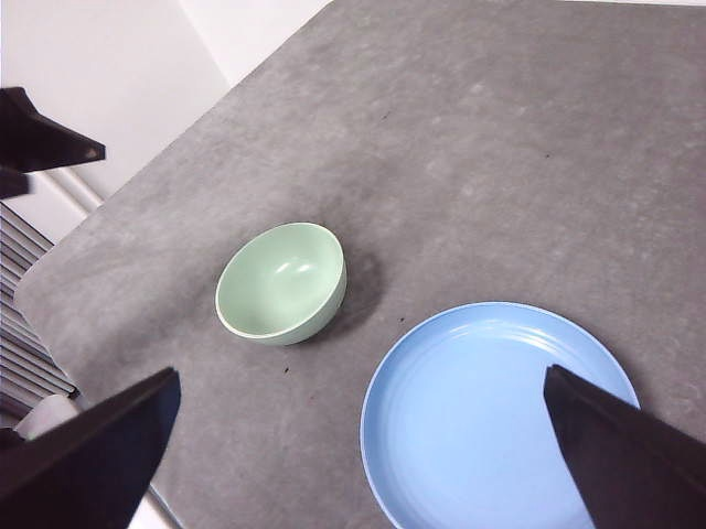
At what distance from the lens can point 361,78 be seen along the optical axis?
76.5 cm

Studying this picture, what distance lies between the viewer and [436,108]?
2.157 feet

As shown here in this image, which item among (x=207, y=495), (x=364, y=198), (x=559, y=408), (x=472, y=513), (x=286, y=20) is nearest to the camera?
(x=559, y=408)

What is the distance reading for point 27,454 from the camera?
0.268 ft

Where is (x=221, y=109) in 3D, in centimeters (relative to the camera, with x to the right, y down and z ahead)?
(-23.8, -26.1, 84.7)

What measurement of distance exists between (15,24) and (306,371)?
3.774 ft

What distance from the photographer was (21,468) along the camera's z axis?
3.05 inches

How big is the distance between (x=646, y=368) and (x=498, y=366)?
108mm

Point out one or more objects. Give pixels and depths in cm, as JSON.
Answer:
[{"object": "bowl", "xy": [281, 282], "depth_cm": 55.8}]

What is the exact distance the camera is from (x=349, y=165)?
2.113ft

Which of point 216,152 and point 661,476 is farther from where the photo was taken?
point 216,152

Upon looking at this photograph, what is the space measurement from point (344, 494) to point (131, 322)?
34.8cm

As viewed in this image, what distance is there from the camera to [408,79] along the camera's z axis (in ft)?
2.359

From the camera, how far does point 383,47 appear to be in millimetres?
798

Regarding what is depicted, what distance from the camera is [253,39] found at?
1.214 m

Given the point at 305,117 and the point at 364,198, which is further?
the point at 305,117

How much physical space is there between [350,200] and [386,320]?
0.186 metres

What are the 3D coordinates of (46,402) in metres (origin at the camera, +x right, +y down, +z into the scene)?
(-0.352, 0.157, 0.558)
